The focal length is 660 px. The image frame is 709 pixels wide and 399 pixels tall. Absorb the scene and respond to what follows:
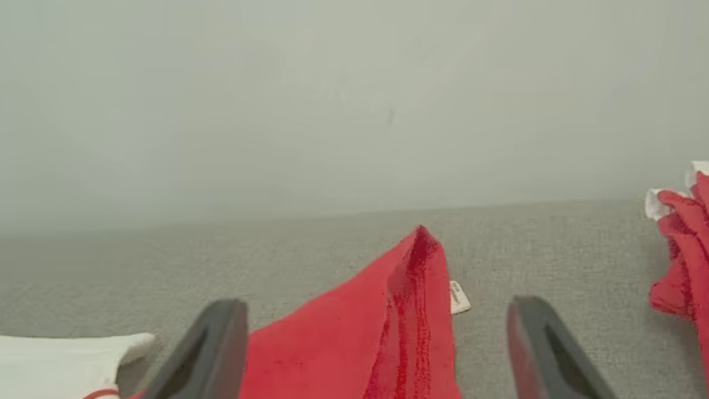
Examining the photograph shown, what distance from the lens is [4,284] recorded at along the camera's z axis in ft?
1.242

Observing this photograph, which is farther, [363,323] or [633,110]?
[633,110]

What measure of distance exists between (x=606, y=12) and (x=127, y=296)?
35.3 centimetres

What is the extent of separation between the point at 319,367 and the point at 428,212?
162 mm

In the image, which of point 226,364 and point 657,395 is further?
point 657,395

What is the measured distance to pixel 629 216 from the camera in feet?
1.127

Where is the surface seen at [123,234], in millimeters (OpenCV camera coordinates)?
(-142, 22, 413)

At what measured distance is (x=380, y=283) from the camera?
274 mm

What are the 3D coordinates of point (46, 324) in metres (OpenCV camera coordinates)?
(-0.154, 0.063, 0.333)

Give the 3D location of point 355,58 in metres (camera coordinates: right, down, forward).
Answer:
(0.001, -0.104, 0.499)

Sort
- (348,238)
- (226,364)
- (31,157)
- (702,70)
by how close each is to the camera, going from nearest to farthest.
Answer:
(226,364), (348,238), (702,70), (31,157)

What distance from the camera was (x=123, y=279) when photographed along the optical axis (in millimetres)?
363

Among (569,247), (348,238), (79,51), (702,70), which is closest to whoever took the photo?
(569,247)

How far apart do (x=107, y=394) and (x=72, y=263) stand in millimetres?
150

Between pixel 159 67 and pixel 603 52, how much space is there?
1.101ft

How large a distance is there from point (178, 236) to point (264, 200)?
18.3cm

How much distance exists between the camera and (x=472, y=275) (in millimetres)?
312

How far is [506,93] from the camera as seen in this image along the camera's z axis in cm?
48.8

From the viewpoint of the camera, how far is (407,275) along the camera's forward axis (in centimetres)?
28.9

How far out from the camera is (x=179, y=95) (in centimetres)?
54.4

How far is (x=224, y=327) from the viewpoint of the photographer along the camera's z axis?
97 millimetres

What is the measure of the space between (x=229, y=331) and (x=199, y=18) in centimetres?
44.6

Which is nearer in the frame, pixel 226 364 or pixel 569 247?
pixel 226 364
